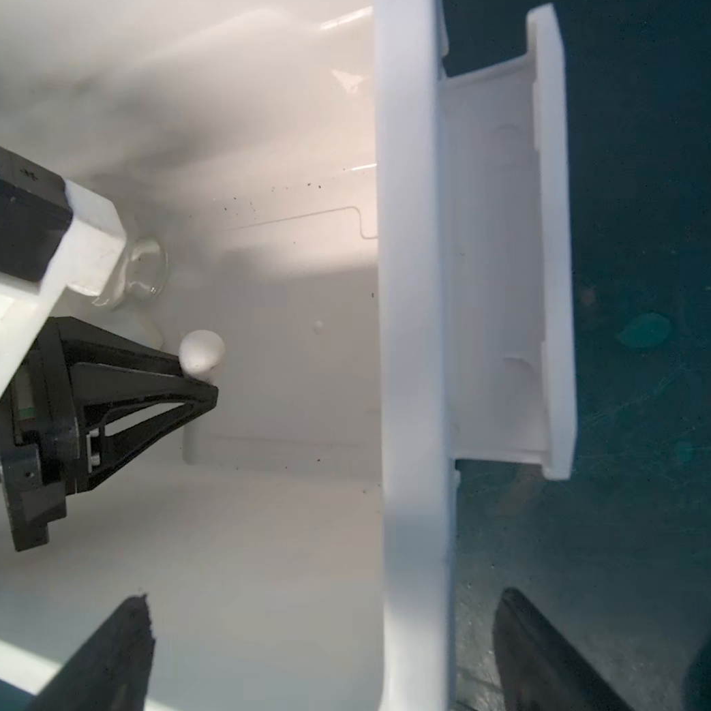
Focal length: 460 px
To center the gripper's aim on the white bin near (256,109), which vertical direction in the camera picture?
Up
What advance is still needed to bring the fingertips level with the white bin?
19.7 cm
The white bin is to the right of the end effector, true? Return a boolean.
False
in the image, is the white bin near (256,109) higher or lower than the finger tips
Higher
